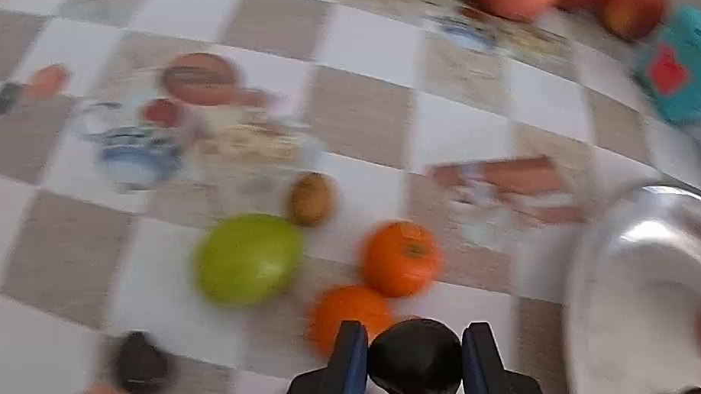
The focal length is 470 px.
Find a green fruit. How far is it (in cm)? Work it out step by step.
Position in the image: (246, 260)
Edge pixels: (247, 214), (247, 305)
Span in pixels = 305 - 214 = 91 px
True span ≈ 3.8 cm
Distance from the camera = focal length · true span / span in pixels = 470 · 3.8 / 91 = 19.6 cm
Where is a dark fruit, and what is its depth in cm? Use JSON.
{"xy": [415, 357], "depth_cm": 11.6}
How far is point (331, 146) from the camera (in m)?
0.256
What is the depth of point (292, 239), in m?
0.198
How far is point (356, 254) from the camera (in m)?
0.231
